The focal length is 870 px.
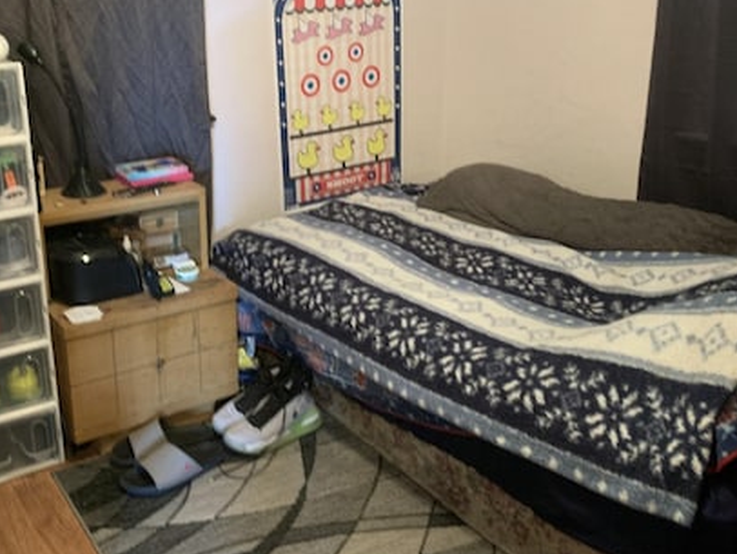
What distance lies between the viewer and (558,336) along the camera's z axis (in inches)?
85.8

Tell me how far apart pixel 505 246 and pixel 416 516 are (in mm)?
904

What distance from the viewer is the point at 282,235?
2.90m

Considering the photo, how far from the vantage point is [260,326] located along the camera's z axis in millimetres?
2922

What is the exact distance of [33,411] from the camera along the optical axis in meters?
2.43

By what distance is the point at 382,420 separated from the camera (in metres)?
2.49

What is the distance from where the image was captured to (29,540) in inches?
87.2

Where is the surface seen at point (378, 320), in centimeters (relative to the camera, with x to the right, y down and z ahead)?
(3, 12, 241)

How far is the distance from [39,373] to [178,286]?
0.48 meters

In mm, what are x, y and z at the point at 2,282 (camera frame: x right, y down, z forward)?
(-964, 15, 2267)

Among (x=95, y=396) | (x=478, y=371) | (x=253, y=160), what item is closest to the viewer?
(x=478, y=371)

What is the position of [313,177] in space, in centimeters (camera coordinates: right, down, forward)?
(-21, -38, 333)

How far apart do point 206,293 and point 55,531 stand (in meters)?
0.79

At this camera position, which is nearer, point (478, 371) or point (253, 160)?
point (478, 371)

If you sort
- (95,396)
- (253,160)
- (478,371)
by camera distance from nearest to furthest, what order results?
(478,371) → (95,396) → (253,160)

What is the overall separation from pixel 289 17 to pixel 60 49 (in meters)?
0.88

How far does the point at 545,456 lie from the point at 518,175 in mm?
1413

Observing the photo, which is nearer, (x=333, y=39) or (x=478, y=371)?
(x=478, y=371)

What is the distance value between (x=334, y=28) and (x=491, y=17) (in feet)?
2.03

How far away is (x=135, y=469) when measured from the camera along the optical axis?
2.45 meters

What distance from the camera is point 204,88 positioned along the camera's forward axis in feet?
9.42

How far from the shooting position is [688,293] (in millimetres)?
2203

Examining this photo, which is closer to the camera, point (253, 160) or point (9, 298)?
point (9, 298)
